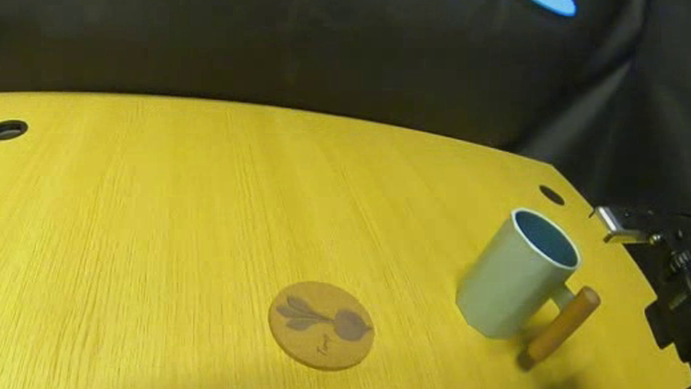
Which has the lower depth value, point (401, 385) or point (228, 45)? point (401, 385)
What's the distance from my viewpoint to point (188, 292)? Report lengths in cm. Roughly is fine. approximately 28 cm
If I'm looking through this camera, how far away is point (67, 107)? Report lengths in cm. Roughly is fine. approximately 46 cm
camera to point (376, 317) longer than camera to point (248, 192)? no
Find the real distance, not the image one, between point (248, 192) and point (228, 45). Report lengths in cm. Roughly is fine. approximately 27 cm
